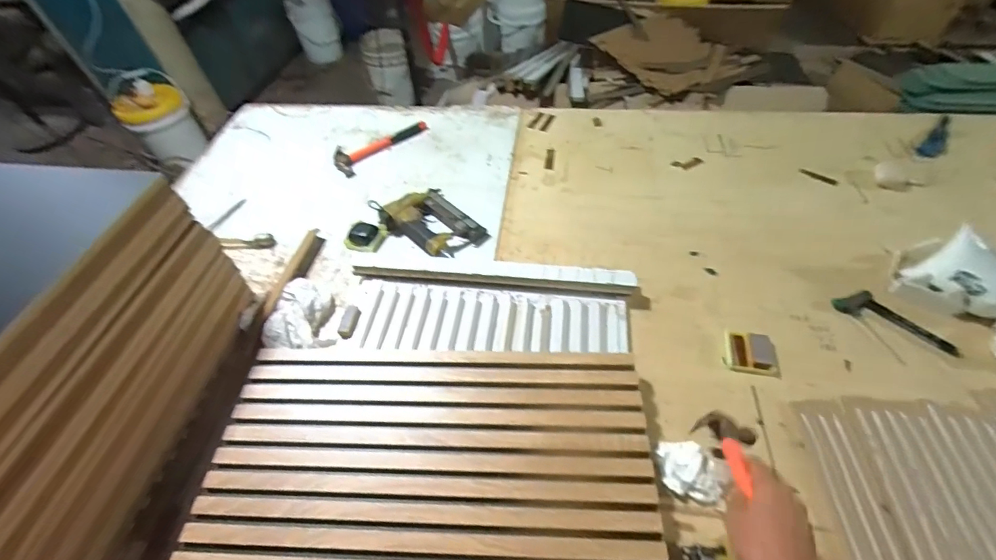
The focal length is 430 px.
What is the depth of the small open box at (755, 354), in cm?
68.0
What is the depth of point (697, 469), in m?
0.560
